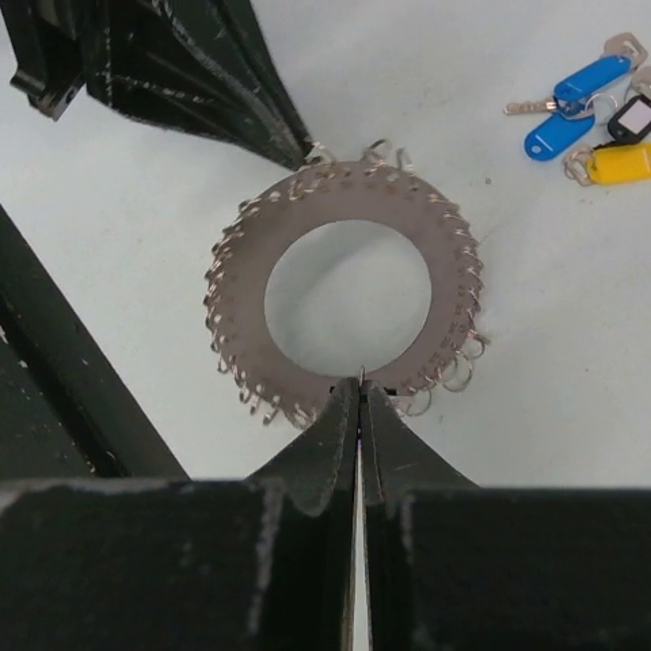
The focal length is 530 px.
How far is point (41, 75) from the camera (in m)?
0.182
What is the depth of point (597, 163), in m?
0.313
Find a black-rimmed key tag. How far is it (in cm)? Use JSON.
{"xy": [631, 125], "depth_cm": 30.9}
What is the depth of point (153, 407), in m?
0.310
